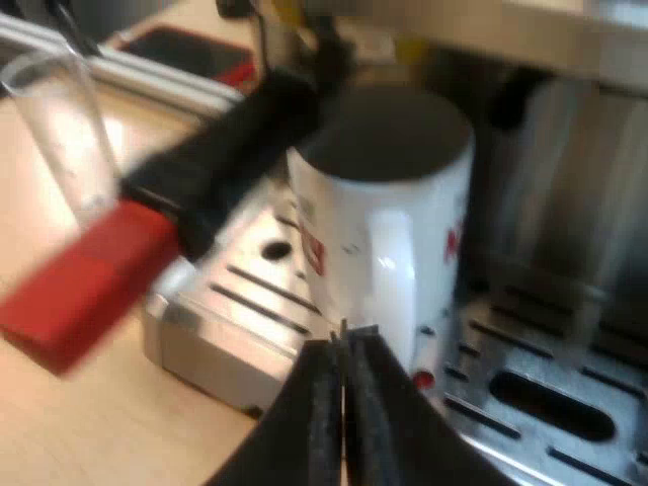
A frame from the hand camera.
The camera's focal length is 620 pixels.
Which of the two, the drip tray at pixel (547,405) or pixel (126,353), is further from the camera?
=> pixel (126,353)
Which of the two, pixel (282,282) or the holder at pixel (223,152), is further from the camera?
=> pixel (282,282)
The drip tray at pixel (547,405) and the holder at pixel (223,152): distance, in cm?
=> 19.4
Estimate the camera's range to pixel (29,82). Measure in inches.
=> 16.0
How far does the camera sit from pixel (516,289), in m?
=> 0.340
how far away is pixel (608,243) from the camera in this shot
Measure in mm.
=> 314
